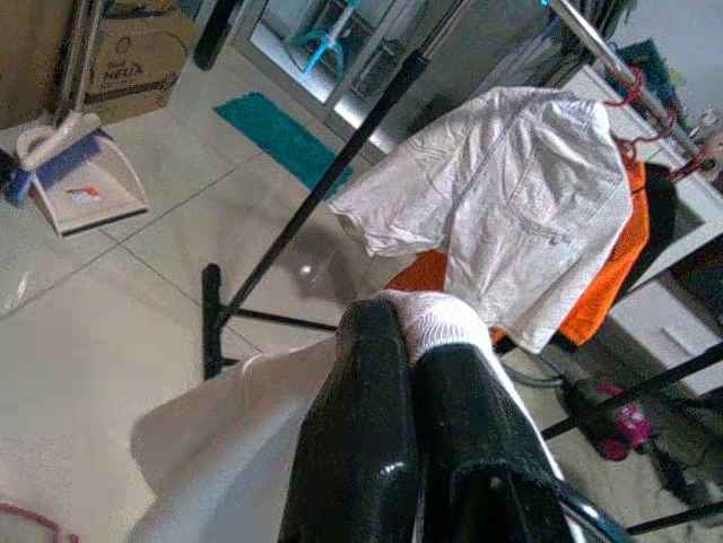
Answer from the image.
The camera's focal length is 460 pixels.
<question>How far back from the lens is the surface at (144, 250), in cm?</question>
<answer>Somewhere near 104.4 cm.</answer>
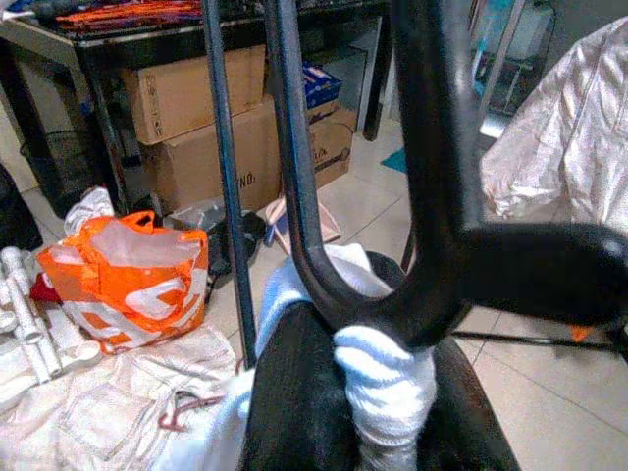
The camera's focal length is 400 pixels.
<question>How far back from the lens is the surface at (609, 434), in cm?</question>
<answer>Somewhere near 92.4 cm.</answer>
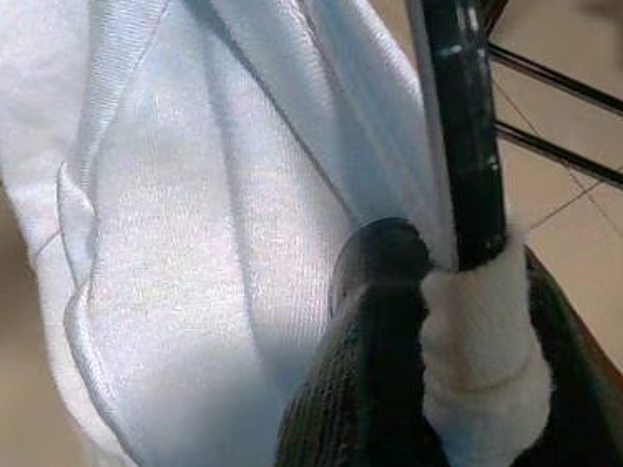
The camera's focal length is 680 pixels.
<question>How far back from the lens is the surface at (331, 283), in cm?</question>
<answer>Somewhere near 10.3 cm.</answer>
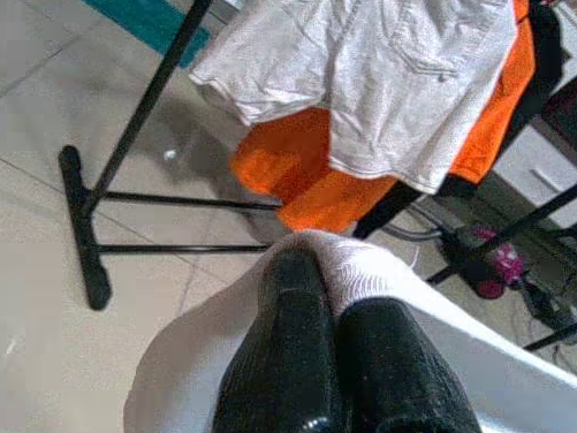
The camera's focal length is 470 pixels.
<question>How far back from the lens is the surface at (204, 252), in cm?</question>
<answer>Somewhere near 107.7 cm.</answer>
